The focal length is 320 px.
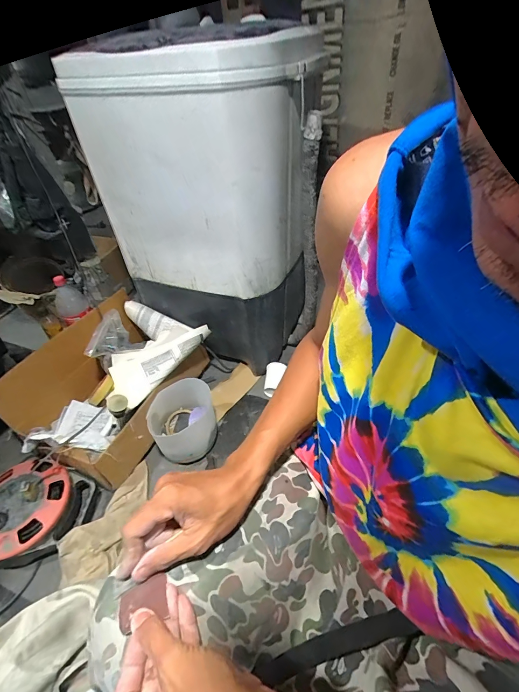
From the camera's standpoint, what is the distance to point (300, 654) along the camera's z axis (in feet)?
1.139

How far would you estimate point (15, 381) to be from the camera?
0.764 metres

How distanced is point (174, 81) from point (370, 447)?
587 millimetres

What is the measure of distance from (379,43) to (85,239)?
105.8cm

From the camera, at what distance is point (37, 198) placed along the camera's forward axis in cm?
75.1

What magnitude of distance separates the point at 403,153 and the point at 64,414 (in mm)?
989

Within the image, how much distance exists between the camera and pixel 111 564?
0.634 meters

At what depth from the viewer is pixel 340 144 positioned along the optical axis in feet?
3.831

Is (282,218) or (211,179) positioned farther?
(282,218)

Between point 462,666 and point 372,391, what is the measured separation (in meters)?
0.251

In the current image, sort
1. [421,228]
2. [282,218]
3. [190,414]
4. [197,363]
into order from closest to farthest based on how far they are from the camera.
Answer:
[421,228] < [282,218] < [190,414] < [197,363]

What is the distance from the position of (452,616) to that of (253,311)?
2.240 ft

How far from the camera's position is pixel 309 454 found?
43.7 cm

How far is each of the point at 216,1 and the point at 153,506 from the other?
144.2cm

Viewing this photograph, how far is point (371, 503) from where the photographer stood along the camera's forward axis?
0.273 metres

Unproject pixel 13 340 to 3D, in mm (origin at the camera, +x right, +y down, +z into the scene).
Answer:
(-960, -20, 1262)

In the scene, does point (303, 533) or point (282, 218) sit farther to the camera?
point (282, 218)

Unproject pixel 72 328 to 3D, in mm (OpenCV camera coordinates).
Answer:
(-495, -46, 860)

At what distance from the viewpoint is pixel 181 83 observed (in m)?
0.500

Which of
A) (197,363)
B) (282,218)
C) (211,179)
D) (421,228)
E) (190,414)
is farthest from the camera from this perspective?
(197,363)

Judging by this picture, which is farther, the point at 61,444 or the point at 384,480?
the point at 61,444

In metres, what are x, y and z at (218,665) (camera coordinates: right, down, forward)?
(-0.029, 0.227, 0.230)

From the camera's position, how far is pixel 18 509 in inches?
26.91
